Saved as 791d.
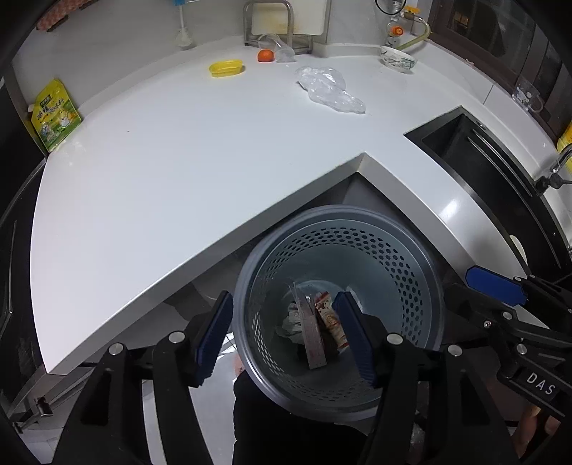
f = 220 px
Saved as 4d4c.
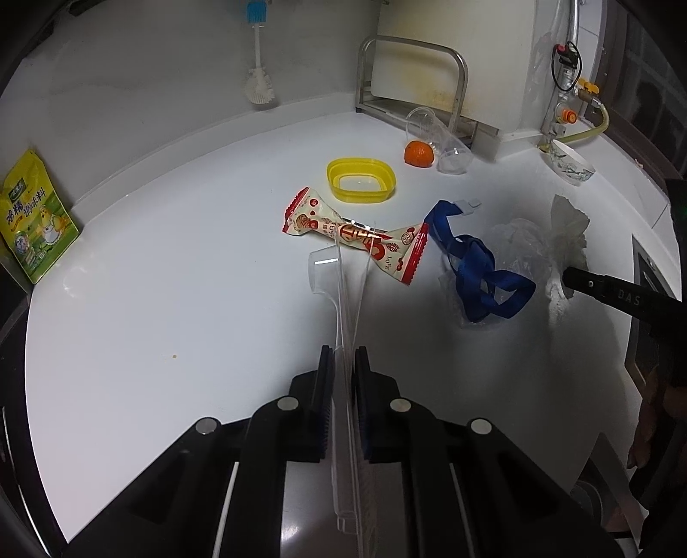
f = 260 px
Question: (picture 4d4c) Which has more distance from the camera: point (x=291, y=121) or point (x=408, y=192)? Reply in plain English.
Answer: Point (x=291, y=121) is the more distant one.

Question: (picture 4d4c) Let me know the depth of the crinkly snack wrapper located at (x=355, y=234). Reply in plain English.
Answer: About 0.192 meters from the camera.

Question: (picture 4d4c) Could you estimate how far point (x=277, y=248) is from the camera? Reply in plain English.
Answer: 0.217 meters, roughly.

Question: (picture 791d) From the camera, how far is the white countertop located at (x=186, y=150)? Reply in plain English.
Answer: It's about 0.230 meters away.

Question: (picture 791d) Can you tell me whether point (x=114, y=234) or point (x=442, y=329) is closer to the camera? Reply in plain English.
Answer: The nearer one is point (x=114, y=234).

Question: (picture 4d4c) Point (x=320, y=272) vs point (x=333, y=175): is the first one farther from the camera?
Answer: nope

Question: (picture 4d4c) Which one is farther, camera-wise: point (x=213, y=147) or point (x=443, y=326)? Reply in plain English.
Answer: Farther: point (x=213, y=147)

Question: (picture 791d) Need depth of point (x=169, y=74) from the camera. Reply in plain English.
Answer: The depth is 0.377 meters.

